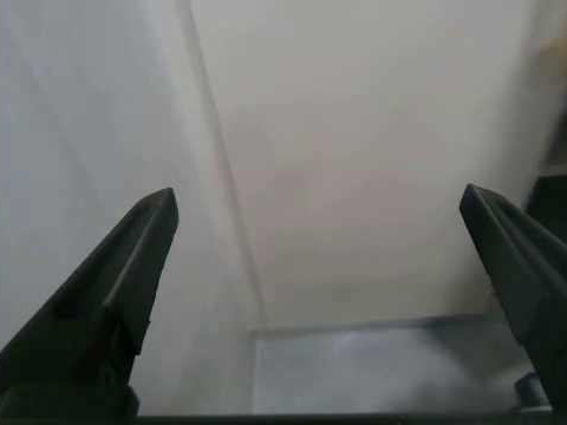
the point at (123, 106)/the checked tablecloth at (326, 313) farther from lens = not found
white cabinet panel visible = yes
the point at (262, 379) depth = 27.8 inches
